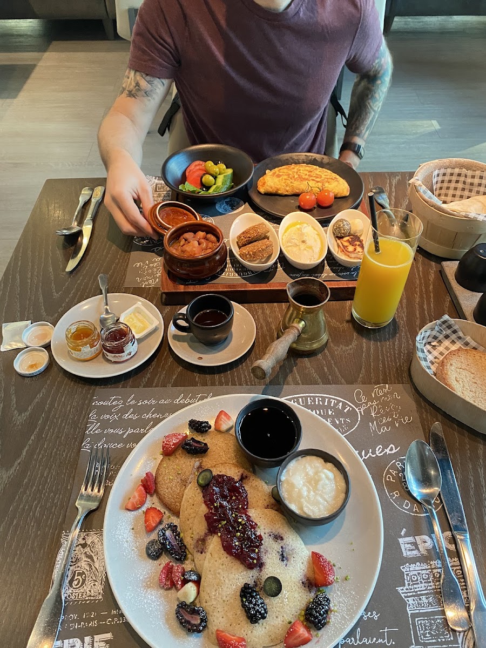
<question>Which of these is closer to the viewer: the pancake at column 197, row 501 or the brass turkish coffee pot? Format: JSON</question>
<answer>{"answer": "pancake"}</answer>
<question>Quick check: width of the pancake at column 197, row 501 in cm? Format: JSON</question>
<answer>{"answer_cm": 10.1}</answer>
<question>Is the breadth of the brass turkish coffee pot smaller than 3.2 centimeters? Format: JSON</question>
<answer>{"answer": false}</answer>
